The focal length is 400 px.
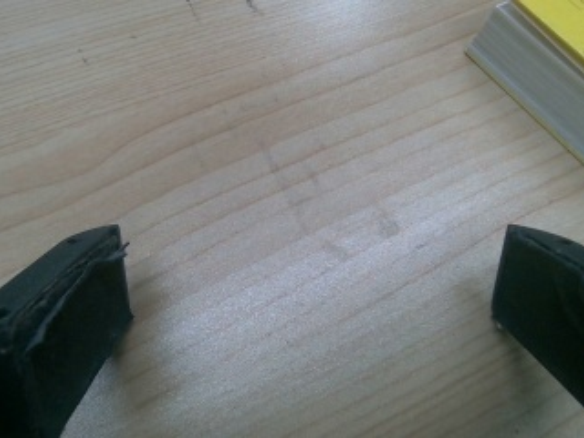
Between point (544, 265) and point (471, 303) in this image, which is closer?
point (544, 265)

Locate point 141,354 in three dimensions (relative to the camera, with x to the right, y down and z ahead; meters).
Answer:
(-0.036, 0.033, 0.093)

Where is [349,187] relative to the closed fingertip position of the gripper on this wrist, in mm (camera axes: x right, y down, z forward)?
(14, -17, 1)

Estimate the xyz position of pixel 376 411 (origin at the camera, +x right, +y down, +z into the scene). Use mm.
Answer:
(19, 43, 90)

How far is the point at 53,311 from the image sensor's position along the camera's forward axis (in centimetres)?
6.0

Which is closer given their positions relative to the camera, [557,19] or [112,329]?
[112,329]

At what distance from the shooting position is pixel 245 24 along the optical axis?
142mm

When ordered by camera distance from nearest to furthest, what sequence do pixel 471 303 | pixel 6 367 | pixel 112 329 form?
1. pixel 6 367
2. pixel 112 329
3. pixel 471 303

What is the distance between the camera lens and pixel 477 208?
0.373 ft

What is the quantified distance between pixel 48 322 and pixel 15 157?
81 mm

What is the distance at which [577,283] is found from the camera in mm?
71

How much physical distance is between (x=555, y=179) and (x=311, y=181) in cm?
7.1

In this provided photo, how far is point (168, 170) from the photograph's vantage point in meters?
0.12

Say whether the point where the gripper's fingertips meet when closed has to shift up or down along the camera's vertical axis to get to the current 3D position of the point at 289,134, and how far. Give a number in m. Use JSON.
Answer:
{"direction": "up", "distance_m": 0.034}

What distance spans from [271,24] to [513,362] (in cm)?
12.9

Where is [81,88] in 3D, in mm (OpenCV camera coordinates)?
(-70, -44, 127)

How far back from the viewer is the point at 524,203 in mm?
115

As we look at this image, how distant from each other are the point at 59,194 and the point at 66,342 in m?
0.06

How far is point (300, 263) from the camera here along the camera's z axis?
0.10 meters

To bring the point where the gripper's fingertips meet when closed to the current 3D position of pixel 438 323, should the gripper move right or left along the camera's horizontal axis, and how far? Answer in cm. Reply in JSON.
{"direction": "right", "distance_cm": 3.4}

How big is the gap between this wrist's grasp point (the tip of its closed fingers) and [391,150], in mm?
40

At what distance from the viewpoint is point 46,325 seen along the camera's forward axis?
0.06m

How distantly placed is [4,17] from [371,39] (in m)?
0.14

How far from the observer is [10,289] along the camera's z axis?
6.0cm

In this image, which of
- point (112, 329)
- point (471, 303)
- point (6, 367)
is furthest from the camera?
point (471, 303)
